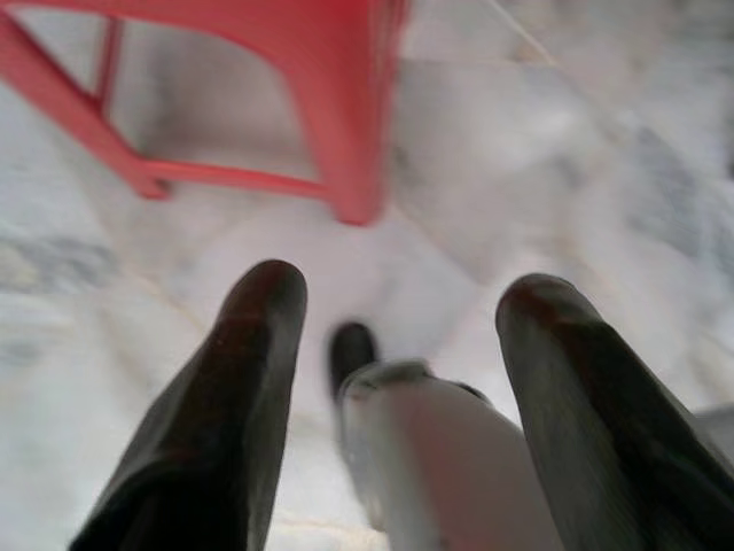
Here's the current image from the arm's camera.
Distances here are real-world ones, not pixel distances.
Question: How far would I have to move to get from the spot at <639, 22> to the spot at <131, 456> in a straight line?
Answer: Between the spot at <639, 22> and the spot at <131, 456>, the distance is 100.2 cm.

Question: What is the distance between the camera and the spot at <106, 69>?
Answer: The spot at <106, 69> lies at roughly 50.2 cm from the camera.

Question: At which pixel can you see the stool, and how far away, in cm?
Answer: <354, 127>, 33.4 cm

